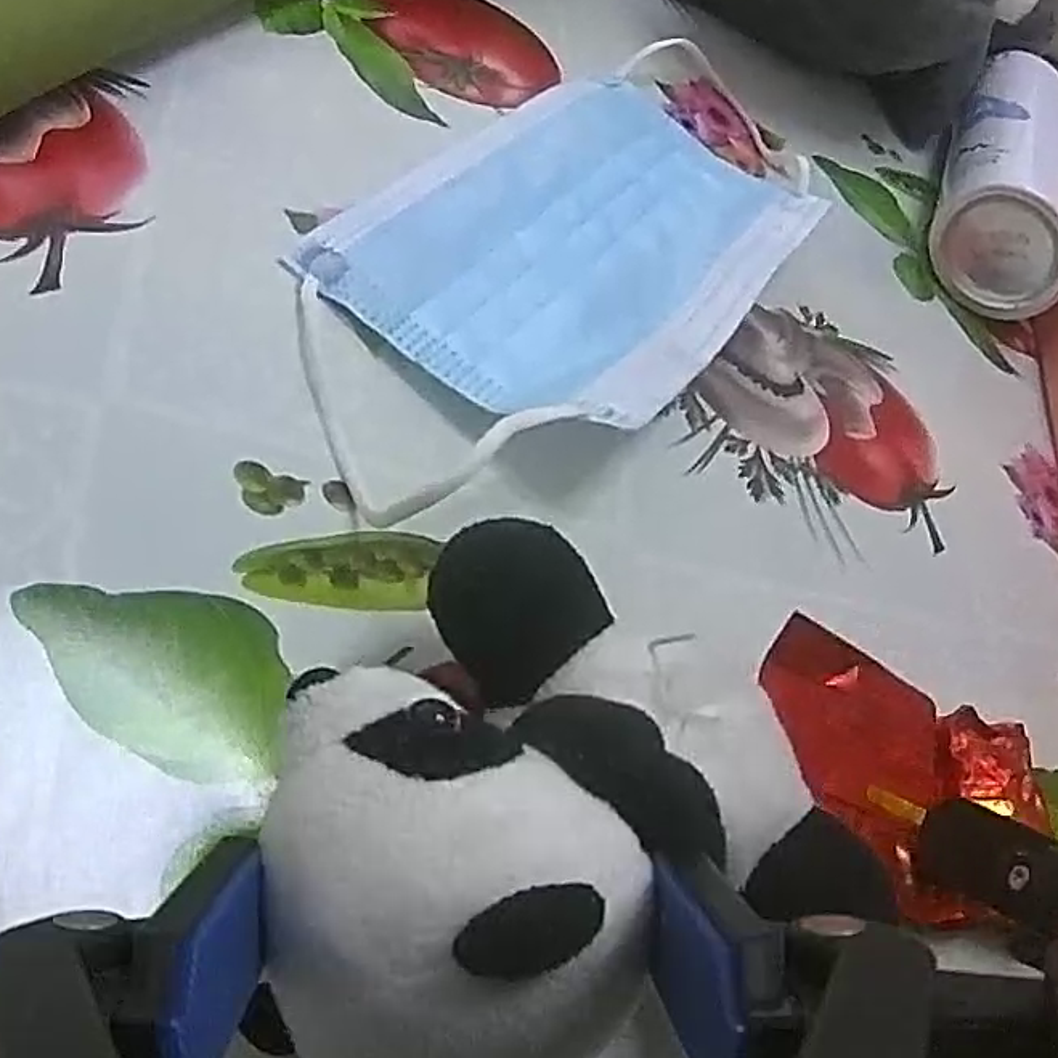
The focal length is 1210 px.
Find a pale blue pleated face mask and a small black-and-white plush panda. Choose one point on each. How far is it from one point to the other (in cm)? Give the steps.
Pale blue pleated face mask: at (578, 257), depth ≈ 32.2 cm
Small black-and-white plush panda: at (466, 915), depth ≈ 12.8 cm
Offset across the image ≈ 13.1 cm
Depth offset = 32.2 − 12.8 = 19.4 cm
Distance = √(offset across the image² + depth offset²) = √(13.1² + 19.4²) = 23.4 cm
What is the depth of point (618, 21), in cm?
41.6
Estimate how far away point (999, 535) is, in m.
0.357
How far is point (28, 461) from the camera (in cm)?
21.2
